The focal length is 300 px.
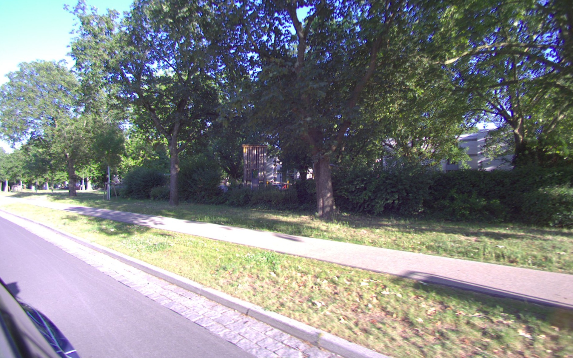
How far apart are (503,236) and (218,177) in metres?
13.0

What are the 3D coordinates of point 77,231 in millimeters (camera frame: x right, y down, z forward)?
(-6308, 1610, 9187)

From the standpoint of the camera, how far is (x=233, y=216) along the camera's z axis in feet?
36.5

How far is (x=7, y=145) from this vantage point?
24082 millimetres

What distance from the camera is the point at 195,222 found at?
1054cm

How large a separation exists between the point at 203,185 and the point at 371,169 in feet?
31.7

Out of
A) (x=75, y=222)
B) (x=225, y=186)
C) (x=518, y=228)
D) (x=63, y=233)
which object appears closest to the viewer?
(x=518, y=228)

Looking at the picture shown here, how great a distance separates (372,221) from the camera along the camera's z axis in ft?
28.9

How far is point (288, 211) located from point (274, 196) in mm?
1517

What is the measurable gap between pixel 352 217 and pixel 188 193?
11.3m

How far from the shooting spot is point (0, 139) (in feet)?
77.9

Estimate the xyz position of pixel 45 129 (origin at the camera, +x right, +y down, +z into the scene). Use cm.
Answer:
(-2003, -398, 2525)

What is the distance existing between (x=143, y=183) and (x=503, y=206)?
69.0 feet

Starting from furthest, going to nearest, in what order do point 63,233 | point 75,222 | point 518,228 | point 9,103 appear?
point 9,103 → point 75,222 → point 63,233 → point 518,228

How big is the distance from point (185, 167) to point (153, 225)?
9.11 metres

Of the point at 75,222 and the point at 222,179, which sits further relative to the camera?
the point at 222,179

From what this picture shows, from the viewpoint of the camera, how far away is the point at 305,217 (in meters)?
9.89

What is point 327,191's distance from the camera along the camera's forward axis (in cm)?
953

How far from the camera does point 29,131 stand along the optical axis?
29060mm

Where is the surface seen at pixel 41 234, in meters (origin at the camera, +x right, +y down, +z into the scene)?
(-7.44, 1.70, 9.19)

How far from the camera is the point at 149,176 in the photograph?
21.9 meters

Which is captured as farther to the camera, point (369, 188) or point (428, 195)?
point (369, 188)

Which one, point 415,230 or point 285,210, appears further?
point 285,210
